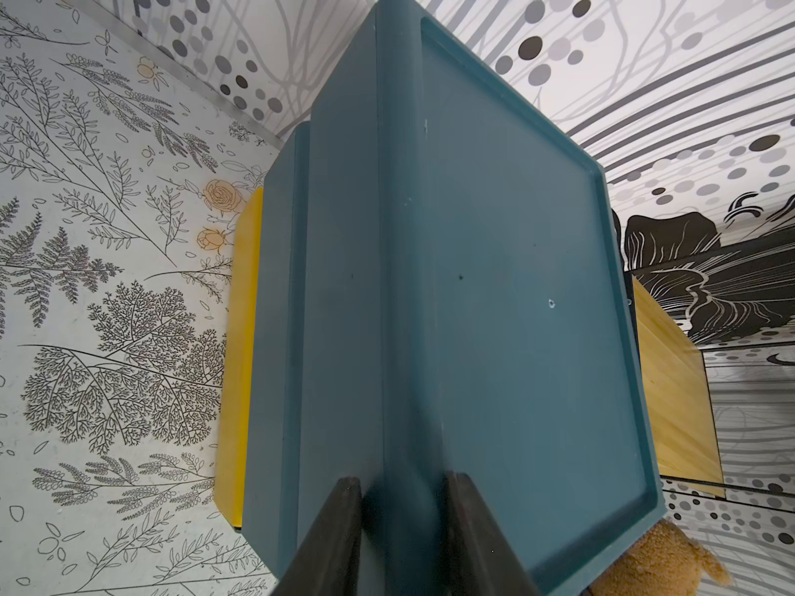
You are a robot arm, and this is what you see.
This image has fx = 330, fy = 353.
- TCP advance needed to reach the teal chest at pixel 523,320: 7 centimeters
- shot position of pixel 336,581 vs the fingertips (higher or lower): lower
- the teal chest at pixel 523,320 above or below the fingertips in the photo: above
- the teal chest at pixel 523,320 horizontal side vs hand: right
